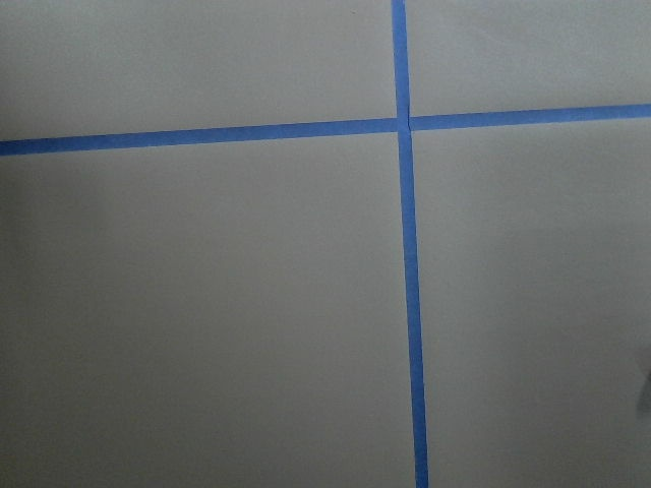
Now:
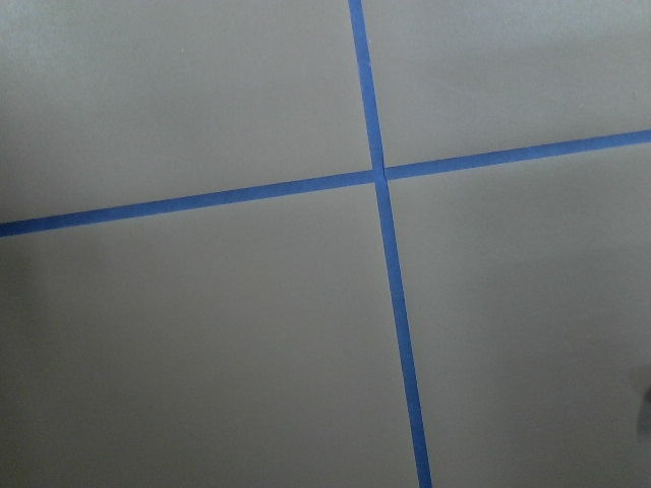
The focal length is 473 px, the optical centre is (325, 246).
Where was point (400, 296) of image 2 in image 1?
[413, 254]
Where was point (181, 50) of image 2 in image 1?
out of view
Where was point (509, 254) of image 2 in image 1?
[530, 220]
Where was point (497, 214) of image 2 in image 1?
[523, 176]
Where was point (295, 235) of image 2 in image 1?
[309, 181]
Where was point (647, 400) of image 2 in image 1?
[649, 379]
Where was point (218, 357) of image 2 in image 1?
[218, 303]
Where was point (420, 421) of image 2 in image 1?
[421, 383]
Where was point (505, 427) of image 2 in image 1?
[506, 396]
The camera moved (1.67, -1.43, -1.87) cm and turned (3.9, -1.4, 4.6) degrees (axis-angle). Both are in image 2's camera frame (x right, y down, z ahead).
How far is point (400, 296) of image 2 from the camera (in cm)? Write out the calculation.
In image 1: (413, 254)
Lens distortion: small
Without the rotation = (413, 254) rotated by (-3.9, 1.4, -4.6) degrees = (427, 279)
Parallax in x = 427 − 400 = 27 px
Pixels from centre = 427 − 325 = 102 px
Depth = (focal length × move right − pixels from centre × move ahead) ÷ parallax = (473 × 1.67 − 102 × (-1.87)) ÷ 27 = (789.91 − (-190.74)) ÷ 27 = 980.65 ÷ 27 = 36.3 cm
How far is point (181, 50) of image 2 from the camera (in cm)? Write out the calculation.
In image 1: out of view, so can't triangulate
Depth by eye ≈ 35.6 cm
